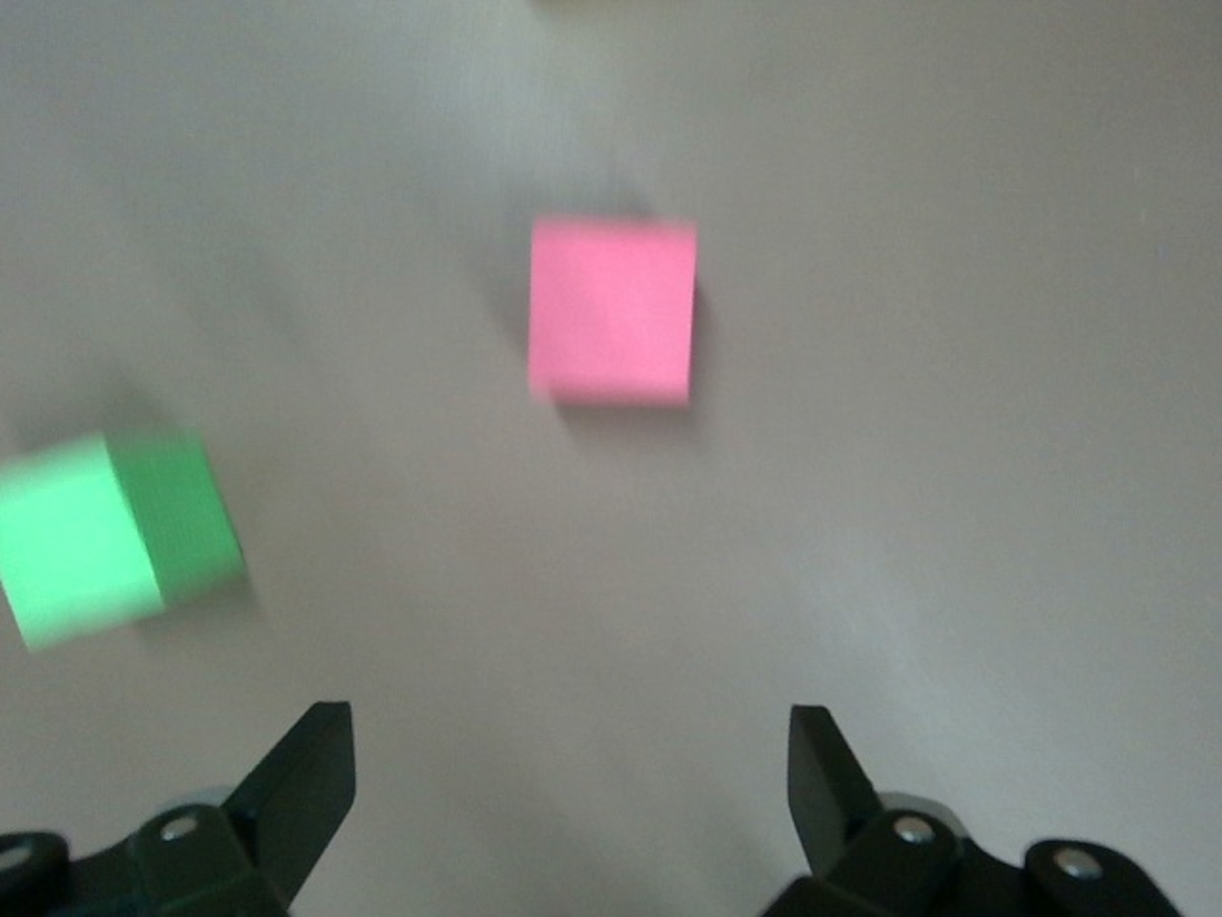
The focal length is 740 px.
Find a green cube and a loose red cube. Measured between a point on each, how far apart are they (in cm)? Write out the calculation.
Green cube: pixel (113, 533), depth ≈ 28.5 cm
Loose red cube: pixel (611, 308), depth ≈ 27.1 cm
Difference across the image ≈ 21.1 cm
Depth difference = 28.5 - 27.1 = 1.4 cm
Straight-line distance = √(difference across the image² + depth difference²) = √(21.1² + 1.4²) = 21.1 cm
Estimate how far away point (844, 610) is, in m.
0.35
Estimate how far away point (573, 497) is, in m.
0.34
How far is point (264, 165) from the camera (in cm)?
32.4
